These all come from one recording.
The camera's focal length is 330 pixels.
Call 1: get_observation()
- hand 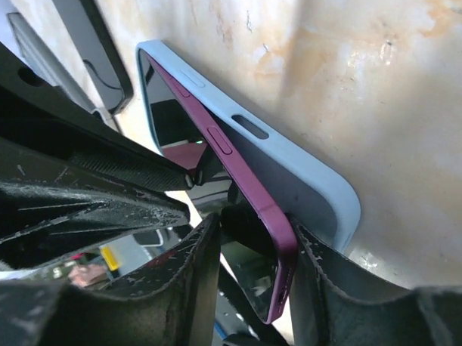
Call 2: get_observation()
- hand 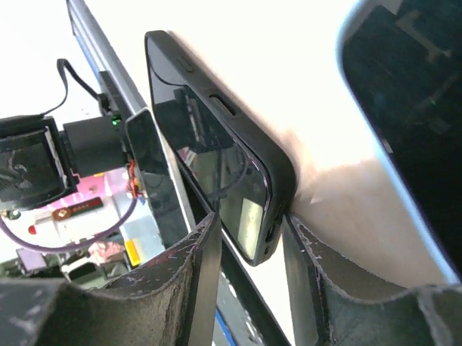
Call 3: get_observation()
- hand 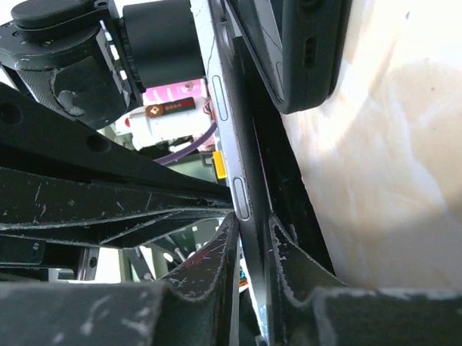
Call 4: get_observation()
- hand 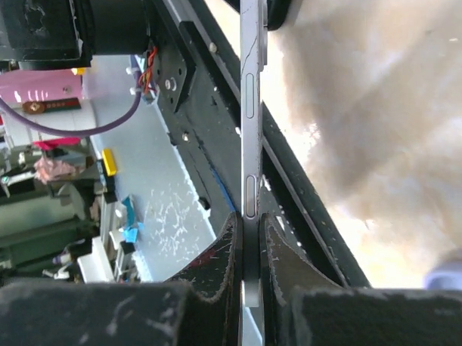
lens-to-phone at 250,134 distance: 13 centimetres
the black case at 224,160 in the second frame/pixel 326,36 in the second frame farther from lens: the black case at 224,160 in the second frame
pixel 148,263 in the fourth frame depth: 62 centimetres
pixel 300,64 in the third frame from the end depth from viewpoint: 11 centimetres
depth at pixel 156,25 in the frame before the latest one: 24 centimetres
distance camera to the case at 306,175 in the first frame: 11 centimetres
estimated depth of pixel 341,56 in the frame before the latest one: 7 centimetres
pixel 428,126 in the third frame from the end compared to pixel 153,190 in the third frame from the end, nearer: pixel 428,126 in the third frame from the end
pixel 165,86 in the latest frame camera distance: 35 centimetres
